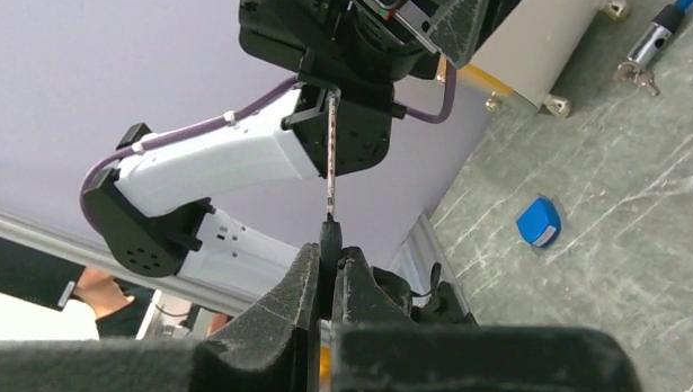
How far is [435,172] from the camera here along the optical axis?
2.723 ft

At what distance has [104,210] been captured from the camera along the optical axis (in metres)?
0.438

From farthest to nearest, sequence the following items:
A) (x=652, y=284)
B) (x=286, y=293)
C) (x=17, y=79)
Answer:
1. (x=17, y=79)
2. (x=652, y=284)
3. (x=286, y=293)

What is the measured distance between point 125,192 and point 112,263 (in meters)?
0.447

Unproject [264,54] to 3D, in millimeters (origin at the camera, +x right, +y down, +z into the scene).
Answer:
(-55, -95, 329)

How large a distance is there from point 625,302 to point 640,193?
10.3cm

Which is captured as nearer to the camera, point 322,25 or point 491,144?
point 322,25

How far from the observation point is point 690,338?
1.126ft

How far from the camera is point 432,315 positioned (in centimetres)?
62.7

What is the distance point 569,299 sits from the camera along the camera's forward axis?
46.6 centimetres

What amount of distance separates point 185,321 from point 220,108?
50.4 centimetres

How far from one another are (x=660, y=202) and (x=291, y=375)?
1.483 ft

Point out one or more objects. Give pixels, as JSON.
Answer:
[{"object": "key", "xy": [330, 168]}]

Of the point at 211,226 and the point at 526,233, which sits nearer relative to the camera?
the point at 211,226

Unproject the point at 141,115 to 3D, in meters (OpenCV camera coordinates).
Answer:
(-0.318, -0.125, 0.760)

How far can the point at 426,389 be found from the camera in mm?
31

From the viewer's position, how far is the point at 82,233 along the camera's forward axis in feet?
2.738

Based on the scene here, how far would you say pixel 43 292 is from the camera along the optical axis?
3.194 feet
